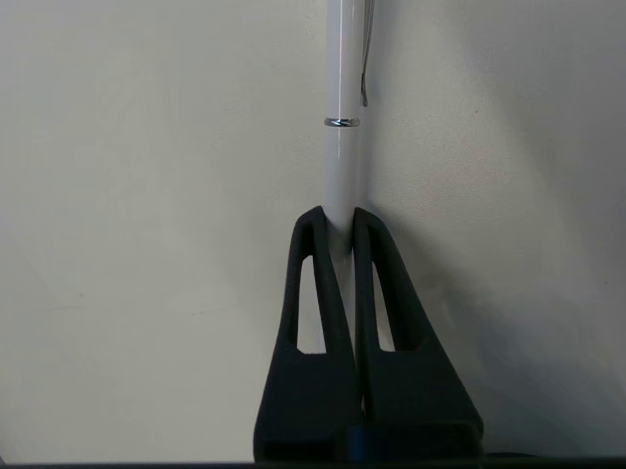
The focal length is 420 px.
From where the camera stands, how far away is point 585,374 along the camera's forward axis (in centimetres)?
11.2

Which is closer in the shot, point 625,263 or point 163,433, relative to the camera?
point 625,263

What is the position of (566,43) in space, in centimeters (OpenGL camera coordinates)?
(5.8, 4.3, -9.6)

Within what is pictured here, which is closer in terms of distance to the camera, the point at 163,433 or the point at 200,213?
the point at 200,213

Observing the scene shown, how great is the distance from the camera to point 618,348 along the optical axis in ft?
0.352

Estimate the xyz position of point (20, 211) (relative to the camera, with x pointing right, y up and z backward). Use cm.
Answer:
(-13.7, 1.1, -19.4)

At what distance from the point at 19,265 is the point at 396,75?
20.1 cm

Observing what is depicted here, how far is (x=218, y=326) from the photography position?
16.2 centimetres

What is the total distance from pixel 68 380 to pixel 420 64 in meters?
0.223

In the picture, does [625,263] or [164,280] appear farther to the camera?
[164,280]

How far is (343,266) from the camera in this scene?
0.118m

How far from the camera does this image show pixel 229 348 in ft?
0.534

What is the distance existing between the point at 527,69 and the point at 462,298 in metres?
0.062

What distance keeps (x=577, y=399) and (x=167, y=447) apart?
0.172 metres

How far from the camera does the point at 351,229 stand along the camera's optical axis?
4.63 inches

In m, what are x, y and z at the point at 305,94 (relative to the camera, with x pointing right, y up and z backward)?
(-0.002, 0.041, -0.123)

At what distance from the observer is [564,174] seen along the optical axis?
10.2 centimetres

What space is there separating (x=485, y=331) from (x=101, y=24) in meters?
0.162

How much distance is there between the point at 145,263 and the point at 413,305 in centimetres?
11.9

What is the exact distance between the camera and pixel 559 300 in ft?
0.361

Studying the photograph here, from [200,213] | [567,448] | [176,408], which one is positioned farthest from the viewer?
[176,408]

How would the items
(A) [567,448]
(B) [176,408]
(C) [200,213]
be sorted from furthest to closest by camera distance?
(B) [176,408]
(C) [200,213]
(A) [567,448]

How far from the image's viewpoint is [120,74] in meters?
0.149
